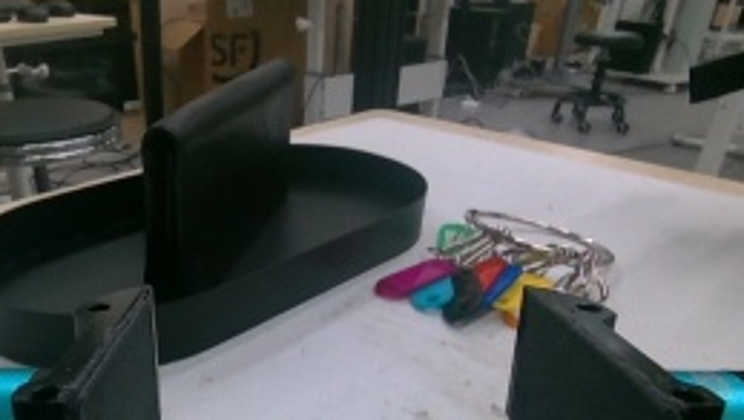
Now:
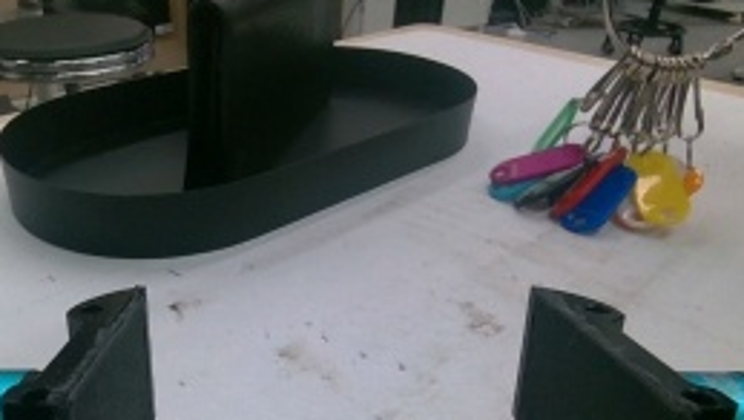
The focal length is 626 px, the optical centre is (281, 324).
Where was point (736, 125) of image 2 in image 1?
[672, 216]
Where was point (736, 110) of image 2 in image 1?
[672, 199]
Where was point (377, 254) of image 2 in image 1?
[334, 361]
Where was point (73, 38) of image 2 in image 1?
[41, 123]
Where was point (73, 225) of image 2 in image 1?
[30, 343]
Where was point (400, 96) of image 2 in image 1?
[355, 190]
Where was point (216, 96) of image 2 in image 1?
[172, 214]
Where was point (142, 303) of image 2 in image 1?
on the gripper
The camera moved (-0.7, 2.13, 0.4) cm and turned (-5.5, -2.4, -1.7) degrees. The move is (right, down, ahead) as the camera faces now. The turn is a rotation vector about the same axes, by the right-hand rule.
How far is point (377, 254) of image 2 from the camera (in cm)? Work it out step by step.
In image 1: (334, 361)
Lens distortion: small
With the camera's turn undone = (334, 361) rotated by (5.5, 2.4, 1.7) degrees = (360, 303)
Parallax in y = 303 - 254 = 49 px
Pixels from centre = 303 - 324 = -21 px
Depth = (focal length × move down - pixels from centre × move ahead) / parallax = (626 × 2.13 - (-21) × 0.4) / 49 = (1333.38 - (-8.4)) / 49 = 1341.78 / 49 = 27.4 cm
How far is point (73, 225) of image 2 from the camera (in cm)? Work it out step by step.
In image 1: (30, 343)
Lens distortion: small
With the camera's turn undone = (30, 343) rotated by (5.5, 2.4, 1.7) degrees = (60, 276)
Parallax in y = 276 - 225 = 51 px
Pixels from centre = 276 - 324 = -48 px
Depth = (focal length × move down - pixels from centre × move ahead) / parallax = (626 × 2.13 - (-48) × 0.4) / 51 = (1333.38 - (-19.2)) / 51 = 1352.58 / 51 = 26.5 cm
